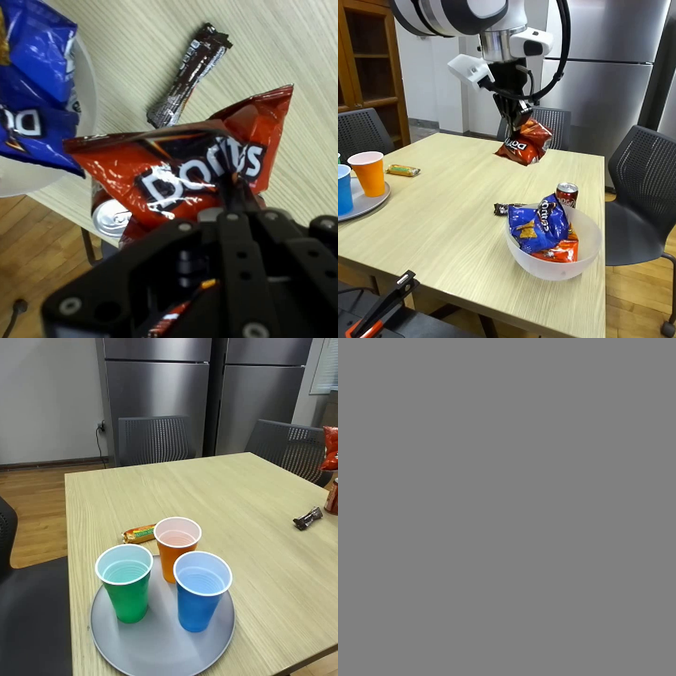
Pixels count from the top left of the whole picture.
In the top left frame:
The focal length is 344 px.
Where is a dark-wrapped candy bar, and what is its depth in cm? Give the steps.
Location: (190, 77)
Endpoints: (151, 124), (218, 32)
Size in pixels = sqrt((218 - 151)^2 + (124 - 32)^2) = 114 px
Physical size: about 12.1 cm
Distance = focal length * physical size / size in pixels = 344 * 12.1 / 114 = 36.5 cm
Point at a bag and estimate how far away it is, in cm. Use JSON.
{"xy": [120, 169], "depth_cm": 16.3}
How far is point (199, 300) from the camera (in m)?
0.091
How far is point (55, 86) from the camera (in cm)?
25.8
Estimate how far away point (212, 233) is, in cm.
12.7
